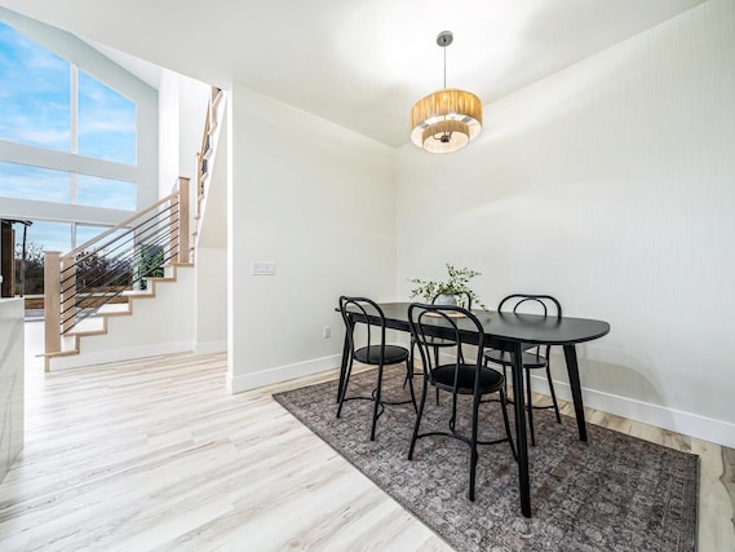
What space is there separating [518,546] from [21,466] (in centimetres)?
243

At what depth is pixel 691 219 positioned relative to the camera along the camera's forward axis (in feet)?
6.07

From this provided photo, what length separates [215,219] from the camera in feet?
12.9

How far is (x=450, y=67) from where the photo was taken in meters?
2.42

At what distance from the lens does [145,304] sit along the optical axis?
12.9 ft

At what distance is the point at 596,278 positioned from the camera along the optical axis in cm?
223

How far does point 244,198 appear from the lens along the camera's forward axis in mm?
2793

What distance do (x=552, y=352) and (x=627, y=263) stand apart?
858 millimetres

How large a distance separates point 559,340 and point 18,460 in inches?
111

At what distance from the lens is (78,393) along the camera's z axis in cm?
273

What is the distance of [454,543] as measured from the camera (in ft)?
3.78

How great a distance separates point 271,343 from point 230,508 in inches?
64.4

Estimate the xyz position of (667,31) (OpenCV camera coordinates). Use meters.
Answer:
(1.96, -1.59, 1.94)

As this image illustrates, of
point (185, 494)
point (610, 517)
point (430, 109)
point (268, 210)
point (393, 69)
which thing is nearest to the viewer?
point (610, 517)

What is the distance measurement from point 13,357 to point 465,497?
2414mm

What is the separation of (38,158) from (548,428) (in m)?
9.71

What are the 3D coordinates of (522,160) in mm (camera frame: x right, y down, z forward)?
(1361, -1008, 2668)

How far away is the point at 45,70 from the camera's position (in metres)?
6.86

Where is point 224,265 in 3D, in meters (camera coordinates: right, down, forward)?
(-1.91, -0.14, 4.30)

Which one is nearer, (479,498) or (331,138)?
(479,498)

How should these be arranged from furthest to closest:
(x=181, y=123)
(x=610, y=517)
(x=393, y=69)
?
(x=181, y=123) → (x=393, y=69) → (x=610, y=517)

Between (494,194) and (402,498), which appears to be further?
(494,194)

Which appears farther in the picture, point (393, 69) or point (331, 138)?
point (331, 138)
